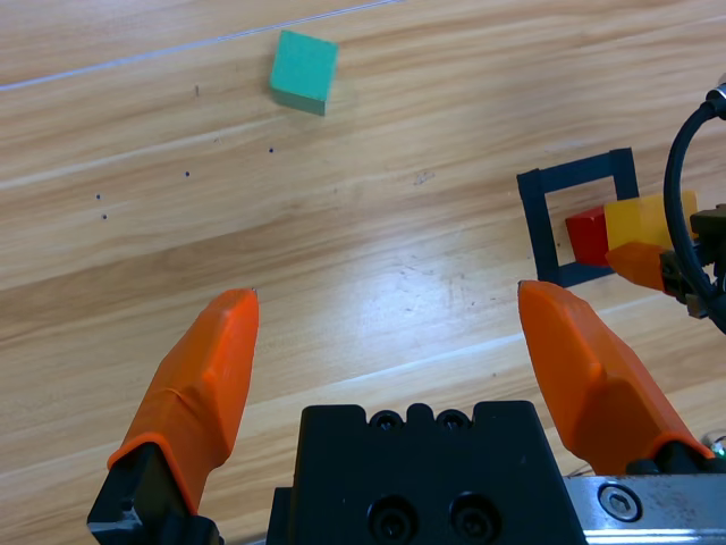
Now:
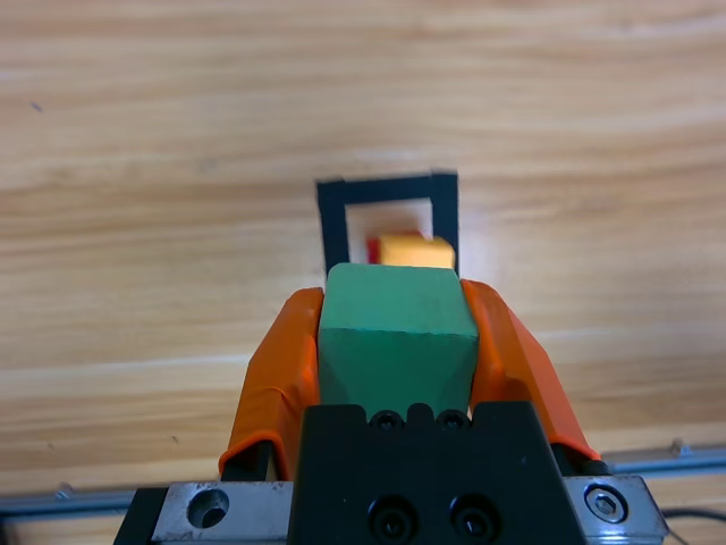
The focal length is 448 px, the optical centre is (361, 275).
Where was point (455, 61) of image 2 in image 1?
[614, 58]
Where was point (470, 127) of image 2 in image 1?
[635, 109]
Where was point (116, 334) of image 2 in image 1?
[352, 348]
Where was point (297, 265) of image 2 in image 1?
[510, 252]
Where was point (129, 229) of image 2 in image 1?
[359, 246]
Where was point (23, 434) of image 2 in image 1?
[268, 468]
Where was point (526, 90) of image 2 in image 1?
[675, 71]
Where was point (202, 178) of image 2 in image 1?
[419, 189]
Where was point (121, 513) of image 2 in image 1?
hidden
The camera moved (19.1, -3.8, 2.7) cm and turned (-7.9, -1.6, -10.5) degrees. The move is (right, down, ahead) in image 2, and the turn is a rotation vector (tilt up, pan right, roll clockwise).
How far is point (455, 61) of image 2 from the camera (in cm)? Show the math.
In image 1: (614, 58)
Lens distortion: small
Corrected for the turn = (614, 58) rotated by (7.9, 1.6, 10.5) degrees = (695, 29)
Shift in x = 695 - 455 = 240 px
Pixels from centre = 695 - 361 = 334 px
Depth = (focal length × move right - pixels from centre × move ahead) / shift = (448 × 19.1 - 334 × 2.7) / 240 = (8556.8 - 901.8) / 240 = 7655 / 240 = 31.9 cm
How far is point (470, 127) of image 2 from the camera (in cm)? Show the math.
In image 1: (635, 109)
Lens distortion: small
Corrected for the turn = (635, 109) rotated by (7.9, 1.6, 10.5) degrees = (702, 91)
Shift in x = 702 - 470 = 232 px
Pixels from centre = 702 - 361 = 341 px
Depth = (focal length × move right - pixels from centre × move ahead) / shift = (448 × 19.1 - 341 × 2.7) / 232 = (8556.8 - 920.7) / 232 = 7636.1 / 232 = 32.9 cm
